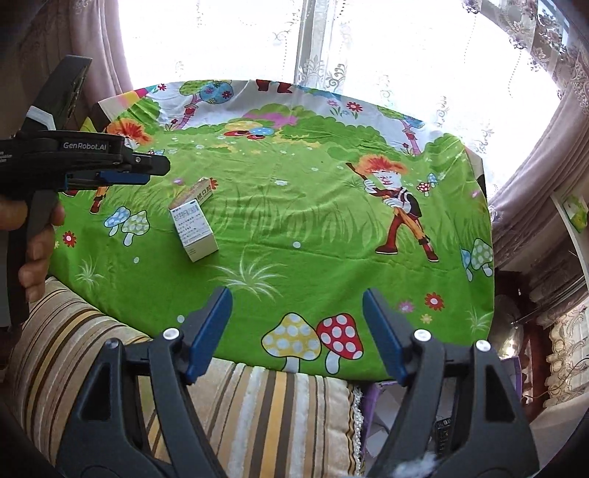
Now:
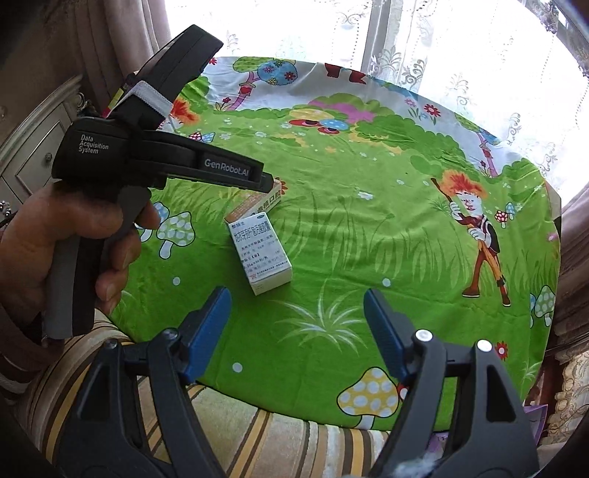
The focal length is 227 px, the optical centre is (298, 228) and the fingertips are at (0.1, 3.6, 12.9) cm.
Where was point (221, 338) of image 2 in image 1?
[168, 299]
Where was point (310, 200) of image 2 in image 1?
[235, 191]
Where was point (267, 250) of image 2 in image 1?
[196, 224]
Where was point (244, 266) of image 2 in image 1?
[179, 236]
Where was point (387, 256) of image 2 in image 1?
[297, 225]
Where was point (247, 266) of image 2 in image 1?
[182, 235]
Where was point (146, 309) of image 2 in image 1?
[114, 284]
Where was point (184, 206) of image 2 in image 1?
[141, 206]
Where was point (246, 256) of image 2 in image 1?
[181, 229]
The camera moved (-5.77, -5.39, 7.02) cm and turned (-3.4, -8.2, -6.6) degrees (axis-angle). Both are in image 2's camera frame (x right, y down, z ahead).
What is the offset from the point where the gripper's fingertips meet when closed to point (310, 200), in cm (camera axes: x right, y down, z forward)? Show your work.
Match in image 1: (235, 191)
Lens distortion: too large to triangulate
Depth by eye ≈ 29.2 cm
Right of the camera = (x − centre x) × depth / focal length = (310 − 298) × 29.2 / 227 = 1.5 cm
Down from the camera = (y − centre y) × depth / focal length = (200 − 228) × 29.2 / 227 = -3.6 cm
From the fingertips = (right, down, depth) − fingertips = (1.5, -3.6, 29.2) − (0.1, 3.6, 12.9) = (1.4, -7.2, 16.3) cm
Between the fingers? no
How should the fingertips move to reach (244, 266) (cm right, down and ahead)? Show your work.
Match in image 1: (179, 236)
Lens distortion: significant, but it mostly cancels in the depth
Without the rotation = (179, 236) rotated by (3.4, 8.2, 6.6) degrees = (218, 211)
Disparity in y = 211 − 266 = -55 px
Pixels from centre = 211 − 228 = -17 px
Depth = (focal length × move down − pixels from centre × move ahead) / disparity = (227 × (-5.39) − (-17) × 7.02) / (-55) = (-1223.53 − (-119.34)) / (-55) = -1104.19 / (-55) = 20.1 cm
Right of the camera ≈ -4.9 cm
Down from the camera ≈ 3.4 cm
From the fingertips = (right, down, depth) − fingertips = (-4.9, 3.4, 20.1) − (0.1, 3.6, 12.9) = (-5.0, -0.2, 7.2) cm
Between the fingers? no
